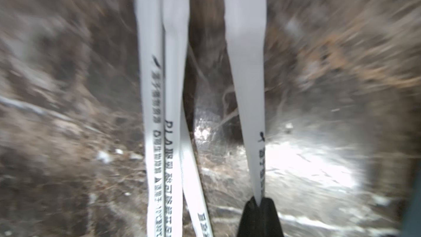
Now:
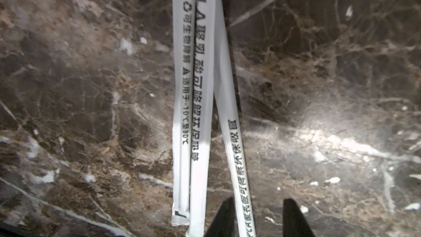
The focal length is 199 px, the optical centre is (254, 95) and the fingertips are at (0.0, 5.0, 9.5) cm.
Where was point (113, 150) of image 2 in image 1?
out of view
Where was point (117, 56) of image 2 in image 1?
[94, 164]
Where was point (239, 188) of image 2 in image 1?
out of view
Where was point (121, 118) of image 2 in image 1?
[98, 214]
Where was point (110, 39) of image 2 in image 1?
[87, 151]
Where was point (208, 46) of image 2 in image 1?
[175, 162]
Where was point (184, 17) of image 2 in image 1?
[154, 141]
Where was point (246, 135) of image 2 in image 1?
[215, 220]
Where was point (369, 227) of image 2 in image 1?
out of view
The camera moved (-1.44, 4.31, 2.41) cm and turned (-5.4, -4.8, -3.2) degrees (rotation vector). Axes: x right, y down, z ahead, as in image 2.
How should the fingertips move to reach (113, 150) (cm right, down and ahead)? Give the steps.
Match in image 1: out of view, so can't triangulate
Depth ≈ 13.5 cm
Right of the camera ≈ -9.6 cm
Down from the camera ≈ 3.5 cm
From the fingertips = (right, down, depth) − fingertips = (-9.6, 3.5, 13.5) − (0.0, 5.0, 9.5) = (-9.6, -1.5, 4.0) cm
Would the fingertips close on that exact spot? no
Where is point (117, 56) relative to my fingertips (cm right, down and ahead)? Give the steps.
Match in image 1: (94, 164)
Lens distortion: small, but non-square pixels can throw off triangulation
Depth ≈ 11.0 cm
Right of the camera ≈ -7.6 cm
Down from the camera ≈ -2.0 cm
From the fingertips = (right, down, depth) − fingertips = (-7.6, -2.0, 11.0) − (0.0, 5.0, 9.5) = (-7.6, -7.0, 1.5) cm
Would the fingertips close on that exact spot? no
